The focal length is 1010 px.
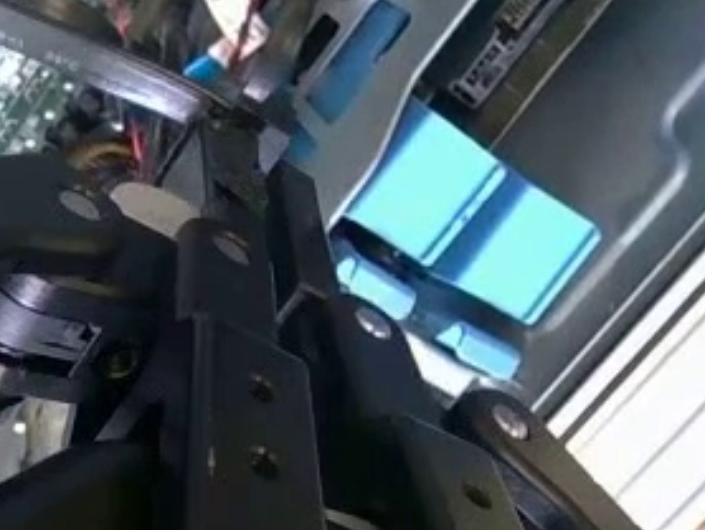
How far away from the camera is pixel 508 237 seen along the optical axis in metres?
0.216

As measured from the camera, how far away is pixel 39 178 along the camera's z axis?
0.108 metres

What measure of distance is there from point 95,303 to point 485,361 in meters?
0.132

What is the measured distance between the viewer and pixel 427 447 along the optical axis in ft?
0.317

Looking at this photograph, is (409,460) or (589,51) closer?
(409,460)

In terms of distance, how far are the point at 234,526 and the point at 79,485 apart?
0.047ft

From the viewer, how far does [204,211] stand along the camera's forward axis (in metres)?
0.127

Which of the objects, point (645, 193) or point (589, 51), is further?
point (589, 51)

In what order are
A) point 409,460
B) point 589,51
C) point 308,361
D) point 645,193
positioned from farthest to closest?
point 589,51, point 645,193, point 308,361, point 409,460

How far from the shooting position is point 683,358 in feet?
1.550

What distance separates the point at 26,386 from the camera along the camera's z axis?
103mm

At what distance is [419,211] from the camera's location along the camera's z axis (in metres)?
0.205

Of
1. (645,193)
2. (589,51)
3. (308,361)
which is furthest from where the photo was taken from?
(589,51)

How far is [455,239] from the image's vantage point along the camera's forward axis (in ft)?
0.726

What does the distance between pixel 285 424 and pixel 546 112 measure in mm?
203

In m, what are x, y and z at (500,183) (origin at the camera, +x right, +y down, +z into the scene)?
(0.031, -0.017, 0.218)

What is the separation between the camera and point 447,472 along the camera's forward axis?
95 millimetres

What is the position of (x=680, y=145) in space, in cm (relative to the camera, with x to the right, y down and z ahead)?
(7.4, -2.8, 24.3)

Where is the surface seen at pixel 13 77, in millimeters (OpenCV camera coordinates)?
(-104, -58, 296)

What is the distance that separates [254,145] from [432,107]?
6.2cm
